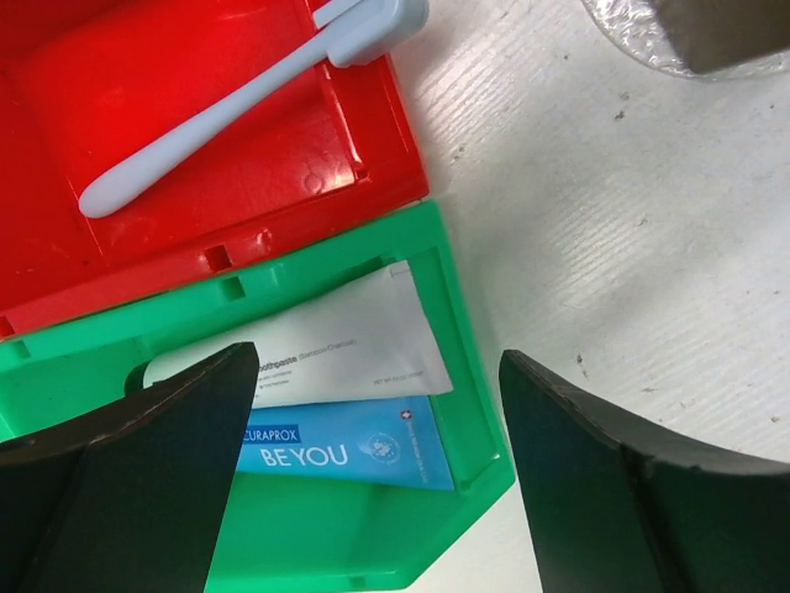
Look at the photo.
Test item: indicate whether the adjoining red bin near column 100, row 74 is located left or right of the gripper. Answer in JSON. -> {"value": "left"}
Along the line the hand is pointing, how far ahead of the fingertips does the white tube near column 361, row 342 lie? Use cm. Round it. Answer in JSON. -> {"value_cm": 2}
How far off is the adjoining red bin from whoever took this picture? Use cm. Round it. Answer in JSON. -> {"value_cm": 21}
how far ahead along the gripper direction is the toothbrush
Use cm. Round it. Answer in JSON. -> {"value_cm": 6}
distance gripper fingertips→the blue tube near column 379, row 441? Use cm. Round it. Answer in JSON. -> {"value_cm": 5}
